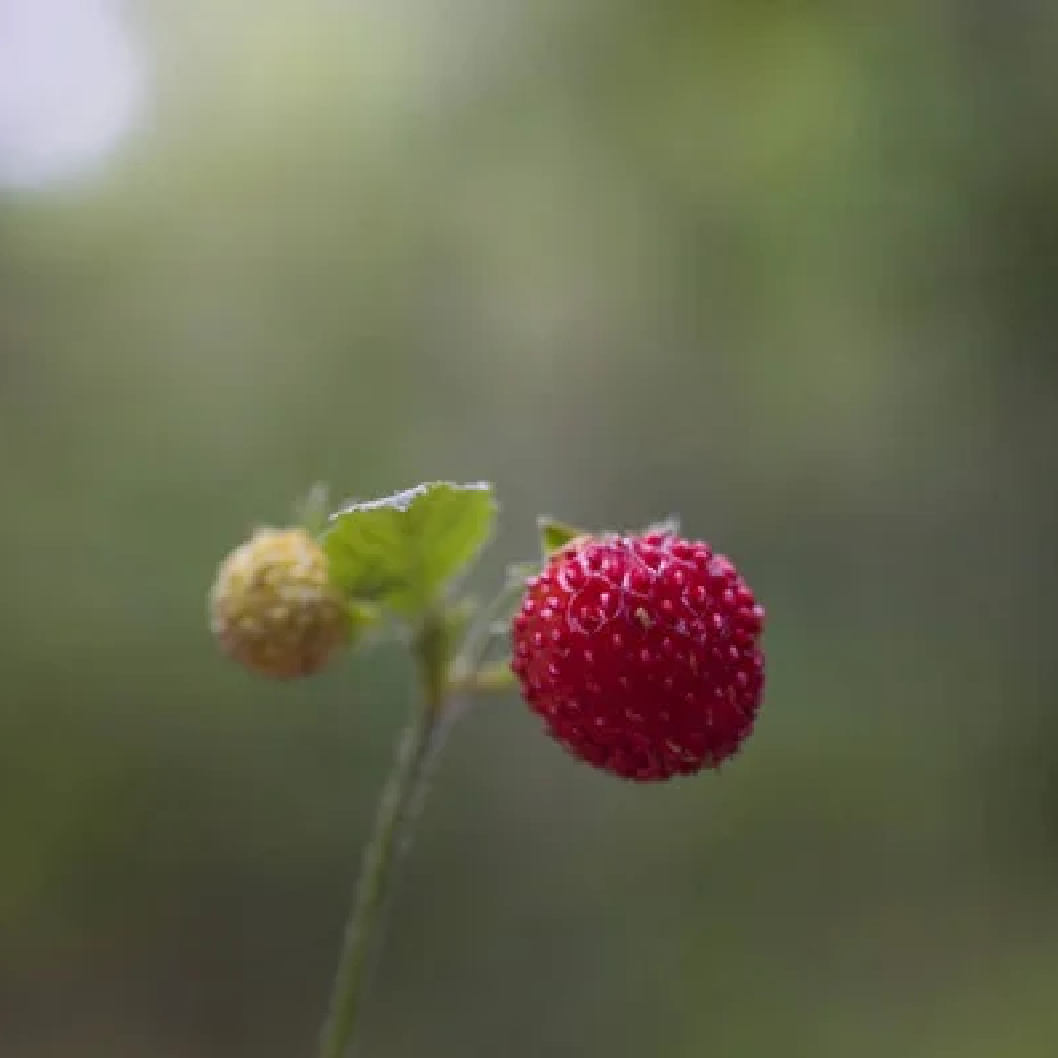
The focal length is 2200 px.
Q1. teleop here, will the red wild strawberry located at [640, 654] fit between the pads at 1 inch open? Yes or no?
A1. yes

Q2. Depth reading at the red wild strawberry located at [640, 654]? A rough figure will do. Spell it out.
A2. four inches

